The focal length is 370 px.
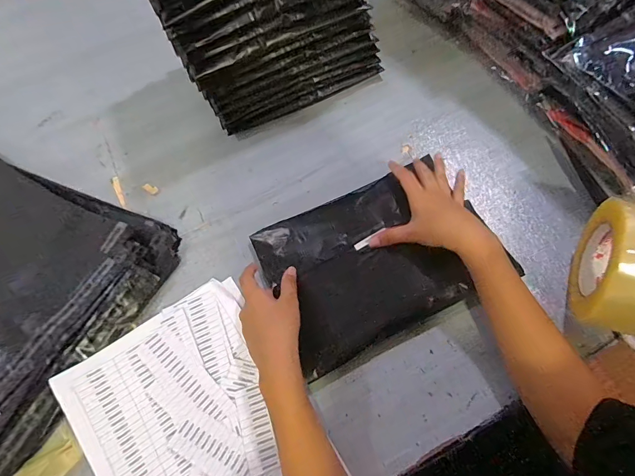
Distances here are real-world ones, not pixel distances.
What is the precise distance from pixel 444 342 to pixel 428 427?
9.1 cm

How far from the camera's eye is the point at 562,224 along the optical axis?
45.0cm

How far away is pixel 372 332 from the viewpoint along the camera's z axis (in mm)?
427

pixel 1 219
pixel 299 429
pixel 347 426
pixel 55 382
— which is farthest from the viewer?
pixel 1 219

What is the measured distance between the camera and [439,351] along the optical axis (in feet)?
1.346

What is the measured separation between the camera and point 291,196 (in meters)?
0.548

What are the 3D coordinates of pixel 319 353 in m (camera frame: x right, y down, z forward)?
(0.004, 0.130, 0.421)

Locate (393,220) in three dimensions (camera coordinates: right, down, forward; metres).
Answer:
(0.096, -0.022, 0.455)

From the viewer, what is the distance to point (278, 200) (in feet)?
1.802

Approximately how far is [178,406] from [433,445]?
281 mm

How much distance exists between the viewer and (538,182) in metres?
0.483

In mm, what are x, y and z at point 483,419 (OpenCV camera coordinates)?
(174, 189, 372)

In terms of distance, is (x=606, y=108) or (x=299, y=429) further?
(x=606, y=108)

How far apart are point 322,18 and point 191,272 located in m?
0.400

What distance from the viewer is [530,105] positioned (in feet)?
1.771

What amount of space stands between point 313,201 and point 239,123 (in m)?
0.183

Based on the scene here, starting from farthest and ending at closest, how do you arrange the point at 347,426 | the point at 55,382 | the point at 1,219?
the point at 1,219 > the point at 55,382 > the point at 347,426

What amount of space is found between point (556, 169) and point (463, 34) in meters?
0.291

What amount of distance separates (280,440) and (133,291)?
0.880ft

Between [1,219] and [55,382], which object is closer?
[55,382]

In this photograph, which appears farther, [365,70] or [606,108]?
[365,70]

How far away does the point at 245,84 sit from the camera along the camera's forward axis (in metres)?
0.558

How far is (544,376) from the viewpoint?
0.332 metres
